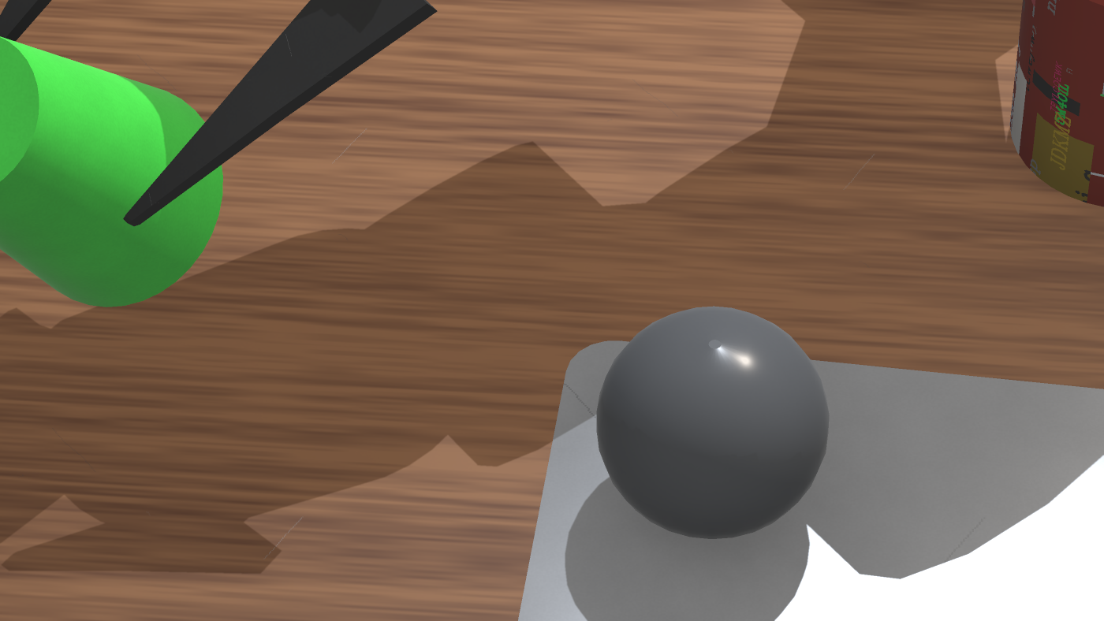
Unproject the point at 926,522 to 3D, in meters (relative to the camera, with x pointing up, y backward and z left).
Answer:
(-0.062, -1.132, -0.109)

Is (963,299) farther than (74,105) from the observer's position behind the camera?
Yes

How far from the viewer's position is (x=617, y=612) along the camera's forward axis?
111.0 centimetres

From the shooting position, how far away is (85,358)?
46.45 inches

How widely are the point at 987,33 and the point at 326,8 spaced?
0.919 ft

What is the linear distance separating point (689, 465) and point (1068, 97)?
0.190 metres

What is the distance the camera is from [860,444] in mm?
1152

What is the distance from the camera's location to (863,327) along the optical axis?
3.887ft

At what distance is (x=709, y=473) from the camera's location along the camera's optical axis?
1.084 metres

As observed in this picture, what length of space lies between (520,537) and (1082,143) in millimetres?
218

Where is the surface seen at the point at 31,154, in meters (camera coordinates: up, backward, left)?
(0.043, -1.059, 0.142)

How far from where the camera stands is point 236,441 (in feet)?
3.794

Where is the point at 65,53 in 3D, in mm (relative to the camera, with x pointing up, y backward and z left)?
(84, -1271, 159)

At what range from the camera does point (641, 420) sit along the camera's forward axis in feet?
3.572

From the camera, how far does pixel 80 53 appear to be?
1.271 metres

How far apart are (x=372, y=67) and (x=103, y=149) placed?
0.639ft

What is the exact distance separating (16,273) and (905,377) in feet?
0.906

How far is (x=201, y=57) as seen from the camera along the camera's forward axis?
126.9 centimetres

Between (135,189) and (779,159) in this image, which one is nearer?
(135,189)
